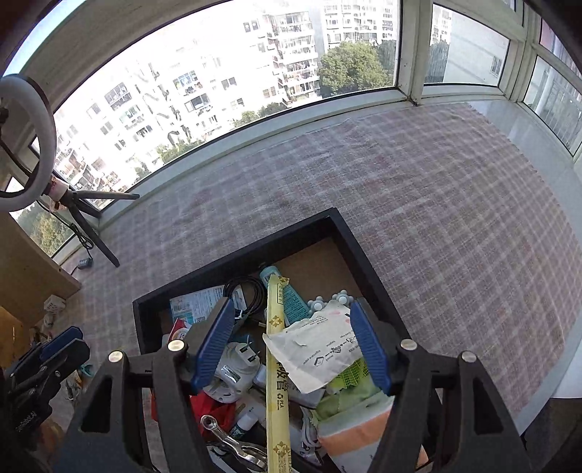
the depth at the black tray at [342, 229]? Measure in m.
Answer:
Close to 0.260 m.
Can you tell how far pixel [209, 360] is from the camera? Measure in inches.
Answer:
3.0 in from the camera.
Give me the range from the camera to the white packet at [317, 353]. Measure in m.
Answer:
The white packet at [317, 353] sits about 0.160 m away.
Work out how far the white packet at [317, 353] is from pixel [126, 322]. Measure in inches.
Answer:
About 13.6 in.
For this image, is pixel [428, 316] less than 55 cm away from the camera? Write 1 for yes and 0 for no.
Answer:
1
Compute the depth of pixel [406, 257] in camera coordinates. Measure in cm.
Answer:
27.9 cm or so.
